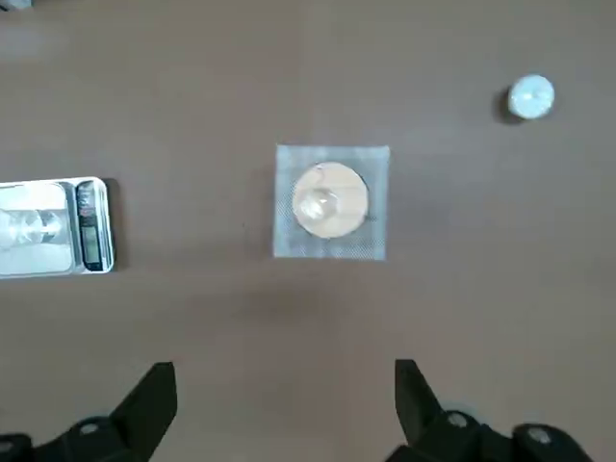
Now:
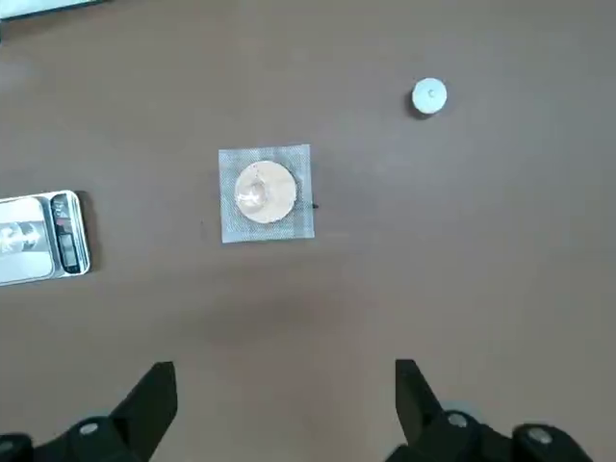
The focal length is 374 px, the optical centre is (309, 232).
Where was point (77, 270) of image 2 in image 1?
[99, 268]
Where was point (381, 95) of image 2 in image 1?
[469, 93]
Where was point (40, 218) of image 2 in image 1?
[63, 207]
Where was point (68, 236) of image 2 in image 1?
[92, 229]
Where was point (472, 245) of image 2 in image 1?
[562, 280]
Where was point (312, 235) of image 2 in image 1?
[382, 256]
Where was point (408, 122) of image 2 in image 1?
[501, 127]
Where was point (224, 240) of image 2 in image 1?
[276, 253]
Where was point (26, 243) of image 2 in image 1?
[46, 235]
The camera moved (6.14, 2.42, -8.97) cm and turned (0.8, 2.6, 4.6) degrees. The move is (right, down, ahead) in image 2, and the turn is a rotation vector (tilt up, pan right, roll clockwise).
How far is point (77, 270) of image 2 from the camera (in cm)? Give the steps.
Match in image 1: (99, 268)
Lens distortion: small
Without the rotation = (99, 268) rotated by (-0.8, -2.6, -4.6) degrees = (80, 292)
Parallax in y = 292 - 270 = 22 px
Pixels from centre = 292 - 232 = 60 px
Depth = (focal length * move down - pixels from centre * move ahead) / parallax = (374 * 2.42 - 60 * (-8.97)) / 22 = (905.08 - (-538.2)) / 22 = 1443.28 / 22 = 65.6 cm
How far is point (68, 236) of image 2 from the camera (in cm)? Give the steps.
Match in image 1: (92, 229)
Lens distortion: small
Without the rotation = (92, 229) rotated by (-0.8, -2.6, -4.6) degrees = (69, 253)
Parallax in y = 253 - 236 = 17 px
Pixels from centre = 253 - 232 = 21 px
Depth = (focal length * move down - pixels from centre * move ahead) / parallax = (374 * 2.42 - 21 * (-8.97)) / 17 = (905.08 - (-188.37)) / 17 = 1093.45 / 17 = 64.3 cm
